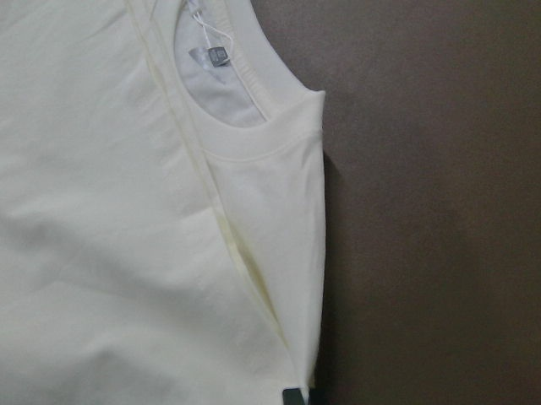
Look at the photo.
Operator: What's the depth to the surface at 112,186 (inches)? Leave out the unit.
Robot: 10
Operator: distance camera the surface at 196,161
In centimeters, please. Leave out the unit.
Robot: 25
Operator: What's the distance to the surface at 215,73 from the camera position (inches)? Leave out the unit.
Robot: 10
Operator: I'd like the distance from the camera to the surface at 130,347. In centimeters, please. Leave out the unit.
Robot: 21
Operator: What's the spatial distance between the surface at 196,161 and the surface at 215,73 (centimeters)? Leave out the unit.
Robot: 6
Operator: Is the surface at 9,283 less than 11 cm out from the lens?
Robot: no
